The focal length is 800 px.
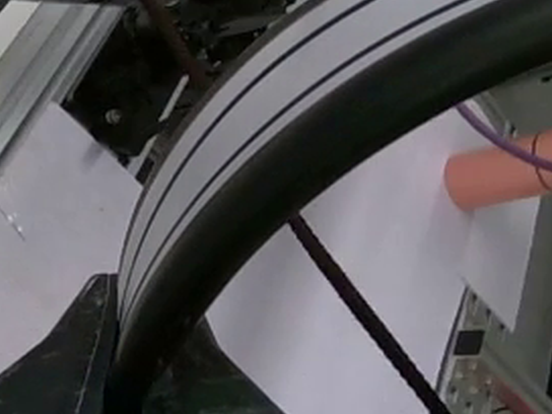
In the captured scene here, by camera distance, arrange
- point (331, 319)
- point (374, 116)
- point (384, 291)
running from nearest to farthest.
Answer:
point (374, 116) → point (331, 319) → point (384, 291)

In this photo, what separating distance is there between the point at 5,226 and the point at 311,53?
44.9cm

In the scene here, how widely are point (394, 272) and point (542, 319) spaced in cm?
198.5

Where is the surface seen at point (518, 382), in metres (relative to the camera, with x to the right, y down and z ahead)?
(0.260, 0.190, 0.901)

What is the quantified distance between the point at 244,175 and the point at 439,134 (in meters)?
0.857

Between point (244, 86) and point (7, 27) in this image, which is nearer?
point (244, 86)

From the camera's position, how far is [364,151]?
8.1 centimetres

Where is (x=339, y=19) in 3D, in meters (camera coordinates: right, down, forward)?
(0.007, -0.022, 0.096)

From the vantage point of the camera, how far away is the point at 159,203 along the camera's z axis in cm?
10.5

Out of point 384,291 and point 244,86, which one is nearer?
point 244,86

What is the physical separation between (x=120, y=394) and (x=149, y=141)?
0.518 meters

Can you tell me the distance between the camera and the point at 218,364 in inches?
3.97

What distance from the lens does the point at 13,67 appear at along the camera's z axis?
20.92 inches

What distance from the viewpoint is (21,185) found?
0.519m

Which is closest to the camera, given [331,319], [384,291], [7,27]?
[7,27]

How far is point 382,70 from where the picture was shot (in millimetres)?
81

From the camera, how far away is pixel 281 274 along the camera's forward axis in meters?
0.694

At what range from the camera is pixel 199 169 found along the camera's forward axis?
9.9cm

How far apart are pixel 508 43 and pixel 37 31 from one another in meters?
0.523

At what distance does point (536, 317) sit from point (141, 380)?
267.8cm

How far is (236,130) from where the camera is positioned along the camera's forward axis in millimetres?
96

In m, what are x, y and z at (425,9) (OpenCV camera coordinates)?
(0.016, -0.021, 0.087)

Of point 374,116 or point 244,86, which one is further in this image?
point 244,86
